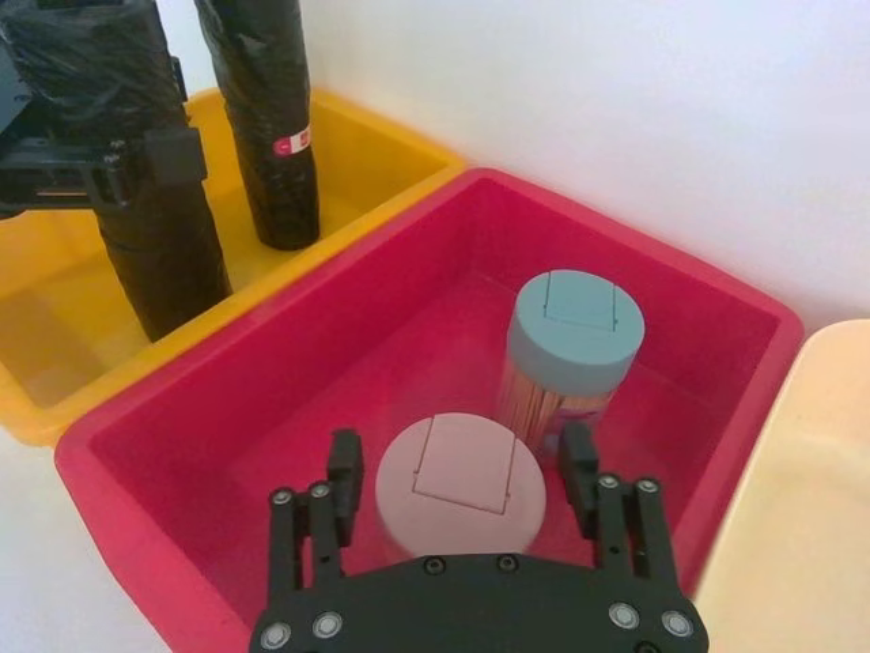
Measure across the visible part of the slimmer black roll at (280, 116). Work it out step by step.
True span ≈ 4.2 cm
Edge pixels: (232, 129), (309, 109)
Apparent span = √((309 - 232)² + (129 - 109)²) = 80 px
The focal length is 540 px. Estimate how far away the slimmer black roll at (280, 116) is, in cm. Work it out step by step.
Distance = focal length × true span / apparent span = 540 × 4.2 / 80 = 28.4 cm
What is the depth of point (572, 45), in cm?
24.4
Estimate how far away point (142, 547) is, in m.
0.148
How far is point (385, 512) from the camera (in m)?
0.152
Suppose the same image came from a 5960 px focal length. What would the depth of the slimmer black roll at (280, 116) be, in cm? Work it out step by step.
Distance = focal length × true span / apparent span = 5960 × 4.2 / 80 = 312.9 cm
